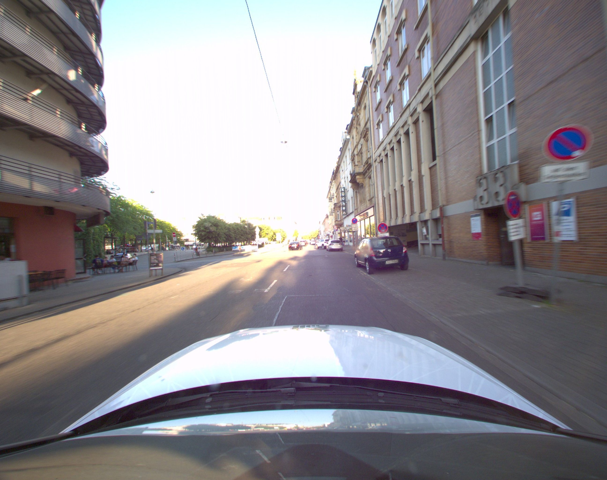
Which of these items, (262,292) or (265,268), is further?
(265,268)

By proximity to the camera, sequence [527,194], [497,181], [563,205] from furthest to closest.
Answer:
[497,181]
[527,194]
[563,205]

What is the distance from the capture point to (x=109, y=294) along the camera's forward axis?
27.8ft

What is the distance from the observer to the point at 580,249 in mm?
5453

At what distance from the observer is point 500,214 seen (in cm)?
820

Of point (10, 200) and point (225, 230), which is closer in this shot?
point (10, 200)

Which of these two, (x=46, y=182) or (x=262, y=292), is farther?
(x=46, y=182)

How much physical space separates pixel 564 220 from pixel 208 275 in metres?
13.6

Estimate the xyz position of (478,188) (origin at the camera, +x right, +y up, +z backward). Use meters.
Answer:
(6.24, 1.79, -8.29)

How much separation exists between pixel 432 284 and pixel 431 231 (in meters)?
6.55

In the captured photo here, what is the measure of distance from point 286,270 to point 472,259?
816cm

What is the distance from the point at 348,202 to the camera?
38158 mm

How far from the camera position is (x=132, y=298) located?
24.2ft

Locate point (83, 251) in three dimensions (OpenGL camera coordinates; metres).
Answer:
(-14.34, -0.79, -14.50)

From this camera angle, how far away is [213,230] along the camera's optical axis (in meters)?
40.9

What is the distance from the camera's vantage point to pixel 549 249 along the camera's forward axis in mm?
6158

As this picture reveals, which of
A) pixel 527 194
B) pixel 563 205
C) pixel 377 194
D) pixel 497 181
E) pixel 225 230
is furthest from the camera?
pixel 225 230

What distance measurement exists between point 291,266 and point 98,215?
39.9ft

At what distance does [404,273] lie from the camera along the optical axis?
8.80 m

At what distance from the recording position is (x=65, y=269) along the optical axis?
37.7ft

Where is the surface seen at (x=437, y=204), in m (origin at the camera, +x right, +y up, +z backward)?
(6.77, 1.76, -11.88)

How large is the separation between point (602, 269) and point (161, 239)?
247 ft

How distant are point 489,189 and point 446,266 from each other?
318 cm
